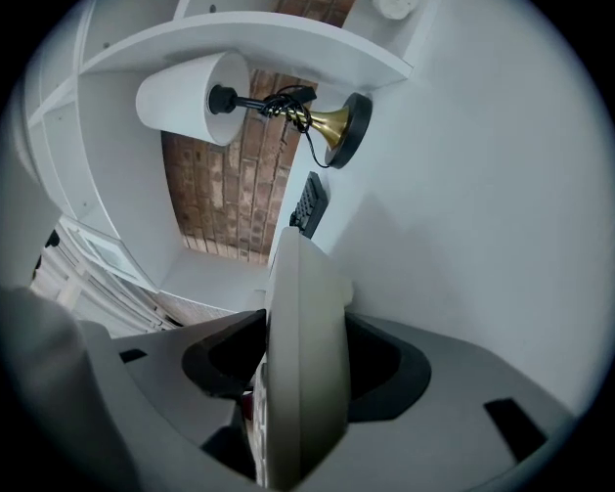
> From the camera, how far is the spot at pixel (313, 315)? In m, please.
Approximately 0.09 metres.
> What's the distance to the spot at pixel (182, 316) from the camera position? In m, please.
The camera is 1.92 metres from the spot at pixel (182, 316).
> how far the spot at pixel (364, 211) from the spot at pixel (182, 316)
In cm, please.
Somewhere around 306 centimetres.
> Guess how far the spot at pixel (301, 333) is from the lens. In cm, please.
I'd estimate 8 centimetres.
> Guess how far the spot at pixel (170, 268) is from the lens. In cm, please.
The spot at pixel (170, 268) sits about 50 centimetres away.
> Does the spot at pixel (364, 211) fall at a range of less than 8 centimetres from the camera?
no
